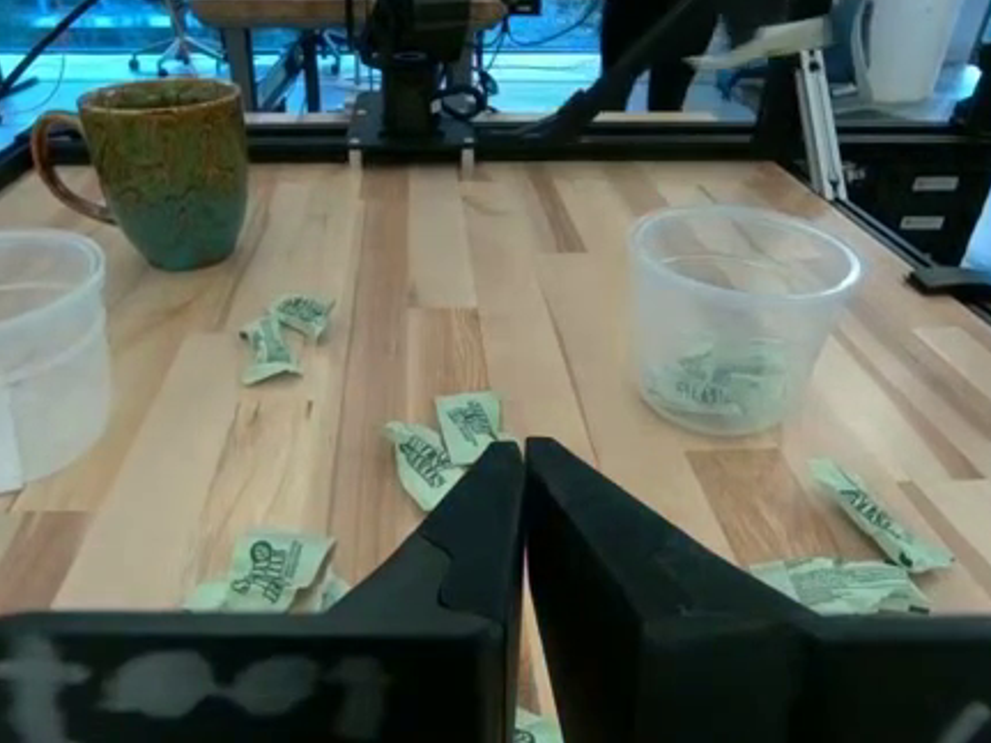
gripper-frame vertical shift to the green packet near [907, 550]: 13 centimeters down
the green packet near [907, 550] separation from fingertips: 27 centimeters
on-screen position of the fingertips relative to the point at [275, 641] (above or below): above
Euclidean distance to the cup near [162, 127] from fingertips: 44 centimeters
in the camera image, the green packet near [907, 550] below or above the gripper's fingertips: below
